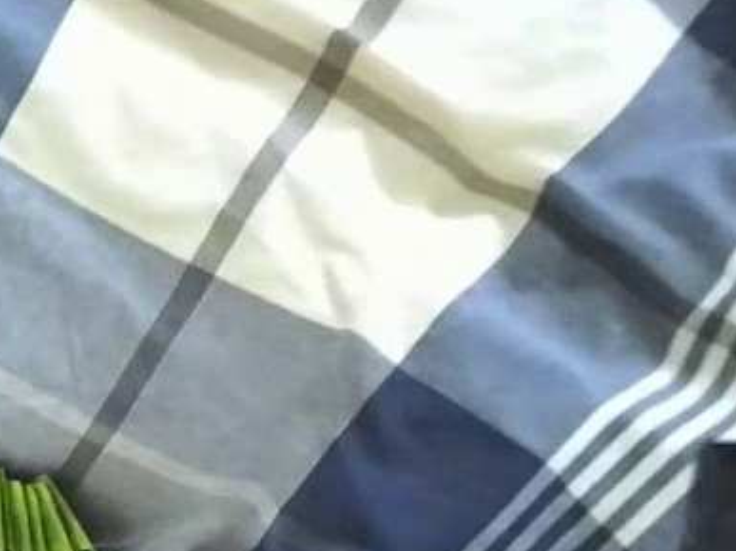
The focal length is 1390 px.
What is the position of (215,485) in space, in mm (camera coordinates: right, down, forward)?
(-54, 75, 498)

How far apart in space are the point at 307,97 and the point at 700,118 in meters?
0.111

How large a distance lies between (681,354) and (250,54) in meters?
0.161

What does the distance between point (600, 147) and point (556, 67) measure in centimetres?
2.9

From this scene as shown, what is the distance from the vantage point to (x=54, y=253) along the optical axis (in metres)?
0.460

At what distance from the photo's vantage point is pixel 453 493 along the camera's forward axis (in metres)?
0.490

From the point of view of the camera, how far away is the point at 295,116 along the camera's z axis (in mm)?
436

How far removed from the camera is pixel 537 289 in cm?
45.6

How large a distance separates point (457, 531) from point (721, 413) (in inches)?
3.72

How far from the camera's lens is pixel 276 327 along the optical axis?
46.9 centimetres

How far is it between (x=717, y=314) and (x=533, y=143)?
78mm

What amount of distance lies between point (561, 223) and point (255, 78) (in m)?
0.104

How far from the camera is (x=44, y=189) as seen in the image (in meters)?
0.450

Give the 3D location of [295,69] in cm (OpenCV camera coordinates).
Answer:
(-2.3, -6.3, 43.2)

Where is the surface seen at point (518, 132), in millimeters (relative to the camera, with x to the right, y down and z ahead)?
(43, -43, 439)

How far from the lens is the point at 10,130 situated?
1.453ft

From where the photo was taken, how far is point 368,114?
43.7cm

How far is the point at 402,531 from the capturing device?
49.8cm
